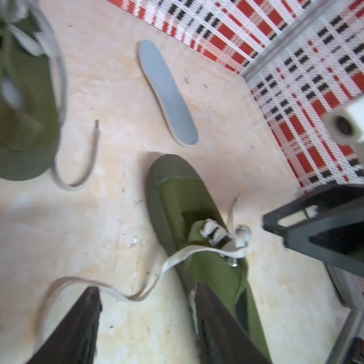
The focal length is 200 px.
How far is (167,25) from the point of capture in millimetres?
562

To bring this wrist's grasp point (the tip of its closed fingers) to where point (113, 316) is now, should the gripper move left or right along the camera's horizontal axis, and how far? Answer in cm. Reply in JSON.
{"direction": "left", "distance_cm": 4.6}

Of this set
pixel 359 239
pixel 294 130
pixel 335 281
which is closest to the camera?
pixel 359 239

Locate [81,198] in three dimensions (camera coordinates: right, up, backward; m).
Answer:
(-0.106, -0.017, -0.201)

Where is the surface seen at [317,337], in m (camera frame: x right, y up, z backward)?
(0.225, -0.249, -0.396)

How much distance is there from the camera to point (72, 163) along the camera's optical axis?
20.9 cm

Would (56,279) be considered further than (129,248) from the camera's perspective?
No

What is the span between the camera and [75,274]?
0.559ft

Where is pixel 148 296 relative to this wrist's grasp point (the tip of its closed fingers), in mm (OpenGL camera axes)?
(-19, -63, -118)

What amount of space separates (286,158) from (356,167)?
16.9 centimetres

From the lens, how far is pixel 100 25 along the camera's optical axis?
13.66 inches

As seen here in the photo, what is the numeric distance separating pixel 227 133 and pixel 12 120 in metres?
0.439

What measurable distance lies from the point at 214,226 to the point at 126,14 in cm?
46.9

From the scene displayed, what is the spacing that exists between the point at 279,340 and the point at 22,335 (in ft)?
1.104

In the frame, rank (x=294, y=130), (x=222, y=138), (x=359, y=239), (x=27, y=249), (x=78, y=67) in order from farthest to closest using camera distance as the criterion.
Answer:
(x=294, y=130)
(x=222, y=138)
(x=78, y=67)
(x=359, y=239)
(x=27, y=249)

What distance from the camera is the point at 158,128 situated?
0.336m

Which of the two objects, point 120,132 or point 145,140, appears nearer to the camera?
point 120,132

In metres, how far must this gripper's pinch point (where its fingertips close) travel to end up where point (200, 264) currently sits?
0.123

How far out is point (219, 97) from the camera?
1.859 feet

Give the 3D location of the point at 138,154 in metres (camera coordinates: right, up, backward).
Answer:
(-0.062, 0.037, -0.283)

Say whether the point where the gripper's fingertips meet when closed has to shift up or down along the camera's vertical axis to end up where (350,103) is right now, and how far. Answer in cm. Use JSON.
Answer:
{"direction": "up", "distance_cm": 11.1}

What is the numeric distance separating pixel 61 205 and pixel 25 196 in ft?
0.104

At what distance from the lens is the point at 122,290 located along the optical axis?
0.196 meters

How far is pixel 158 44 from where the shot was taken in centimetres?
46.9

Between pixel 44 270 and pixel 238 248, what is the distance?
0.575 ft

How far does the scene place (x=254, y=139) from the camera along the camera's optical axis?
60.1 centimetres

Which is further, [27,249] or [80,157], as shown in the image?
[80,157]
